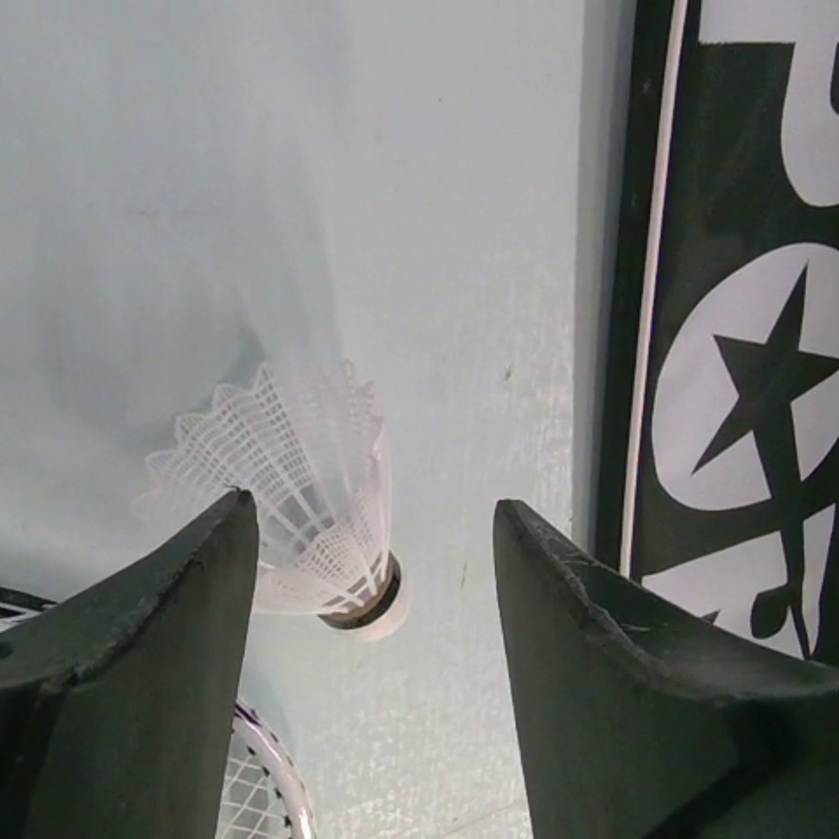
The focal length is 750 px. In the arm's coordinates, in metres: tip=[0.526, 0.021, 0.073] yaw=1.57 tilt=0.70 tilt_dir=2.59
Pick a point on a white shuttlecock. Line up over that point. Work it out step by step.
White shuttlecock: at (285, 441)
Spot straight below the gripper: (286, 431)
Gap right in the image ≈ -0.001 m
Gap up in the image ≈ -0.003 m
Image right, in the arm's axes = (cos(yaw), sin(yaw)) = (cos(1.57), sin(1.57)) = (0.001, 1.000)
Image up, in the arm's axes = (-sin(yaw), cos(yaw)) = (-1.000, 0.001)
Move = gap right * image right + gap up * image up = -0.001 * (0.001, 1.000) + (-0.003) * (-1.000, 0.001) = (0.003, -0.001) m
Goal = tip + move = (0.526, 0.021) + (0.003, -0.001) = (0.529, 0.020) m
Distance to move = sqrt(0.003^2 + (-0.001)^2) = 0.003 m
Lined up already (within 0.02 m)? 0.003 < 0.02, so yes
